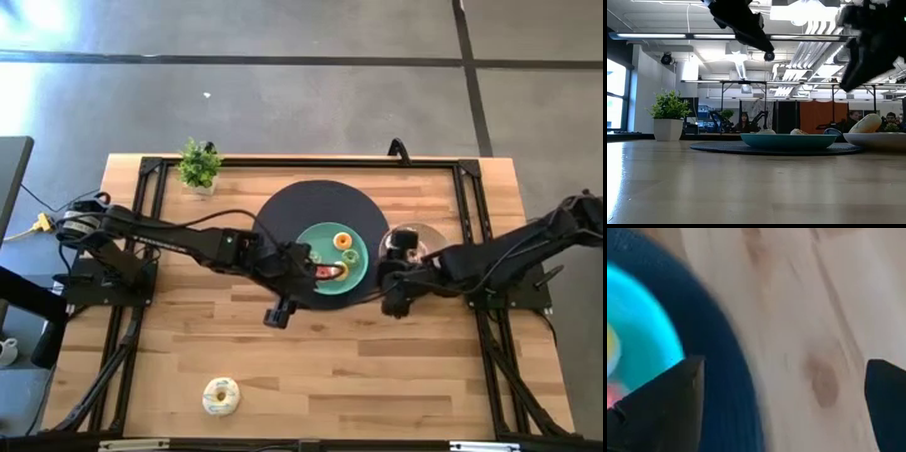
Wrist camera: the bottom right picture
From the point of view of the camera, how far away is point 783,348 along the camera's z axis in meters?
0.280

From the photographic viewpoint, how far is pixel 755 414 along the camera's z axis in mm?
267

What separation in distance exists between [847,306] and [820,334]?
0.028 metres

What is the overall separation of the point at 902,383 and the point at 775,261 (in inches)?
8.65

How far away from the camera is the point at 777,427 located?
0.266m

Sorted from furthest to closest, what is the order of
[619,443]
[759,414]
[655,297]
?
[655,297]
[759,414]
[619,443]

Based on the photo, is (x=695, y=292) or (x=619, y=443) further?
(x=695, y=292)

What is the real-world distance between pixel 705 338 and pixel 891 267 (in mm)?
142

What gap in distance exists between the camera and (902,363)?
273 millimetres

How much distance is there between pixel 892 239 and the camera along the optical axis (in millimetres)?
299

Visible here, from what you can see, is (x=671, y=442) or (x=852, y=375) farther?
(x=852, y=375)

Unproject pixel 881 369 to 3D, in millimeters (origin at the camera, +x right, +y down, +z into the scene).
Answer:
(30, 7, 100)

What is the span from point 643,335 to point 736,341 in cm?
6.3

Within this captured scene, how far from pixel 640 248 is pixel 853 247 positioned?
0.159 metres

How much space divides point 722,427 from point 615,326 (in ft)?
0.331

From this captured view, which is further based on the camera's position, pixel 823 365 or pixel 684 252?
pixel 684 252

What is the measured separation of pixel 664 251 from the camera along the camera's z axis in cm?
30.2

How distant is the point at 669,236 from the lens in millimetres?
308

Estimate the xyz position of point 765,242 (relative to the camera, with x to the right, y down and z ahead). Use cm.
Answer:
(0.7, -7.4, 30.3)

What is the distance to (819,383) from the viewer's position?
0.272m

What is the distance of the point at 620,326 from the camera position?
281mm

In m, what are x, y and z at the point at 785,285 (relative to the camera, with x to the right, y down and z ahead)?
(0.021, -0.040, 0.292)

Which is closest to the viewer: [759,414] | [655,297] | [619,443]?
[619,443]
